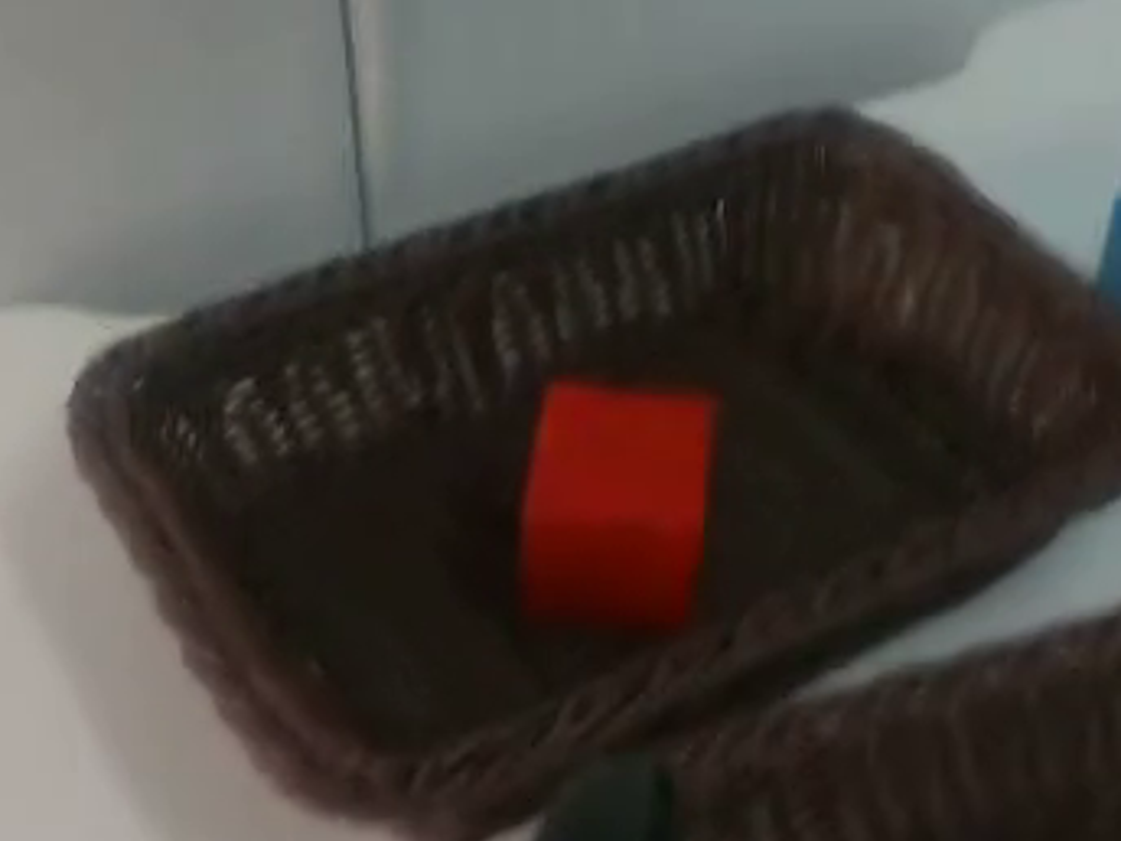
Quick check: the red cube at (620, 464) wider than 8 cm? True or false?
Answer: False.
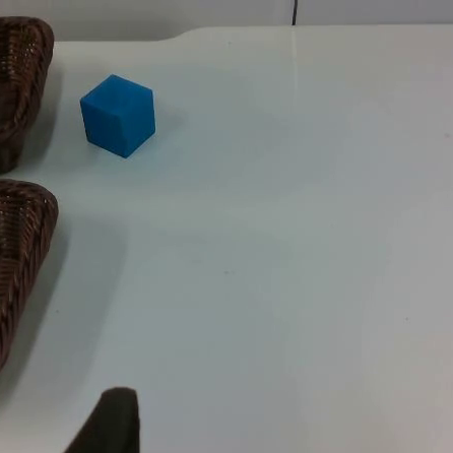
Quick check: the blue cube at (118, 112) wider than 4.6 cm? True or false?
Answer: True.
